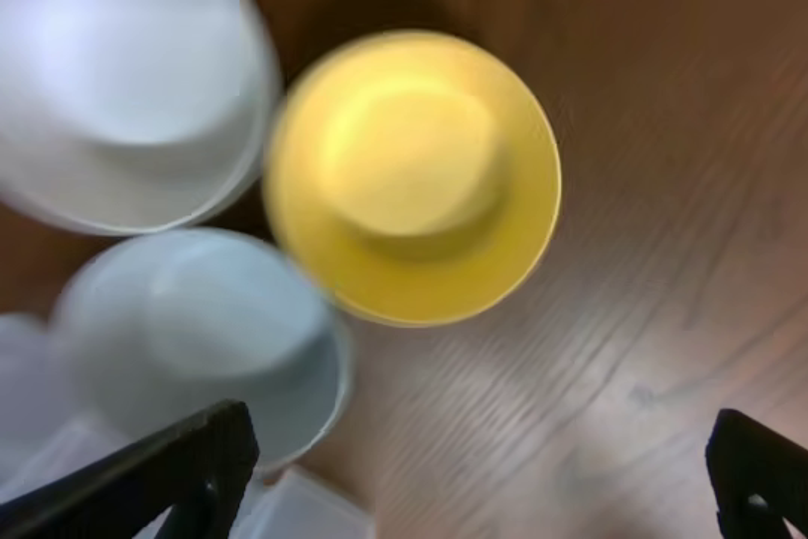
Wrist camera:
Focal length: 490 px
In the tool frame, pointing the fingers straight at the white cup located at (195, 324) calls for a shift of 0.14 m to the left and 0.06 m down.
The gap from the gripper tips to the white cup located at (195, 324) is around 0.21 m.
